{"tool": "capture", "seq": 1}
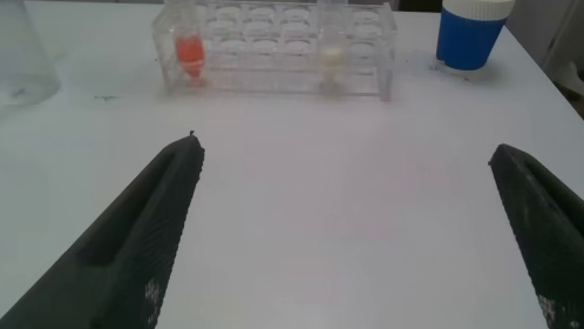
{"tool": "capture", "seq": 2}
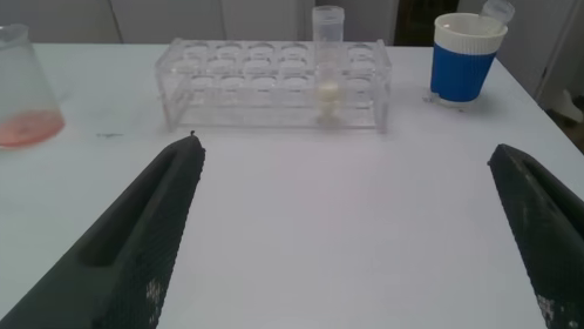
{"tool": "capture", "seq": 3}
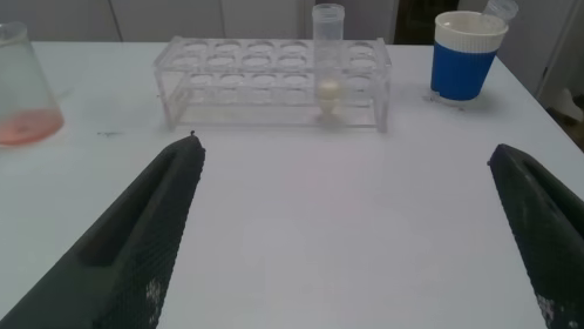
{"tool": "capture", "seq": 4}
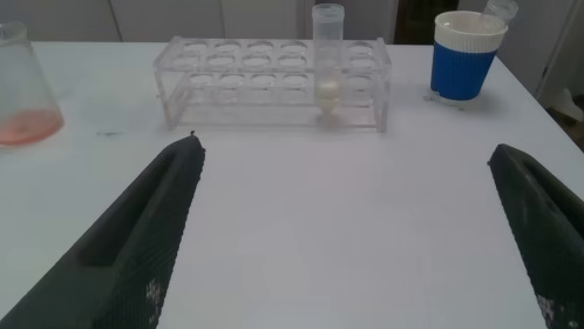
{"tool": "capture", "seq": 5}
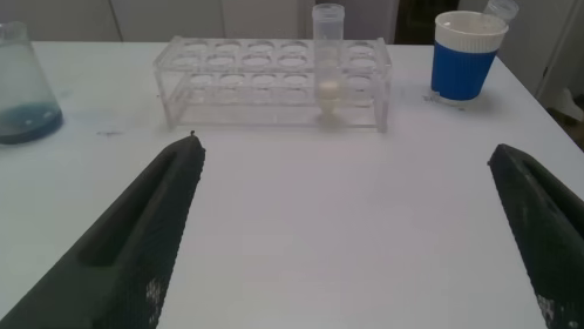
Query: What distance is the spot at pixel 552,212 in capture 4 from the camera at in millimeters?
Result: 88 millimeters.
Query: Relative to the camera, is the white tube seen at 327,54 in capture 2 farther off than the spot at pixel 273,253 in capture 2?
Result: Yes.
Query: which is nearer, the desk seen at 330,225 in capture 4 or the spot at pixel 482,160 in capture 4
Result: The desk seen at 330,225 in capture 4.
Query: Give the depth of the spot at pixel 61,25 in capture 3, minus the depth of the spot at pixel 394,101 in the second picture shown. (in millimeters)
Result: 877 millimeters.
